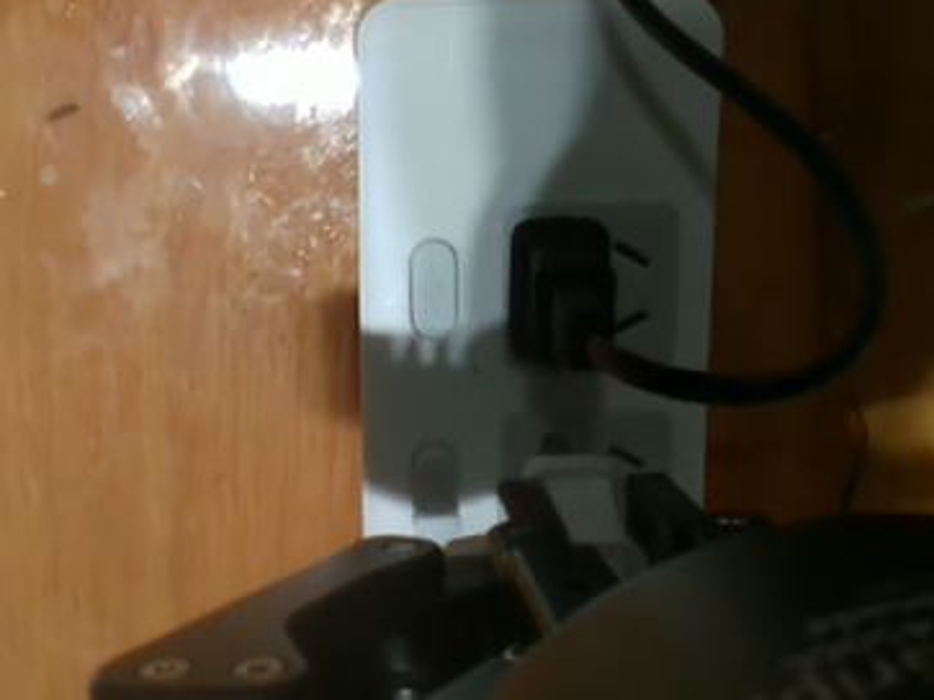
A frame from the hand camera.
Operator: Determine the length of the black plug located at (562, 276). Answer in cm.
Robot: 2.9
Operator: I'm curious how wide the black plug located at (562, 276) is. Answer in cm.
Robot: 2.0
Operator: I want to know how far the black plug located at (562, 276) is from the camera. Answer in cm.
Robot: 21.6
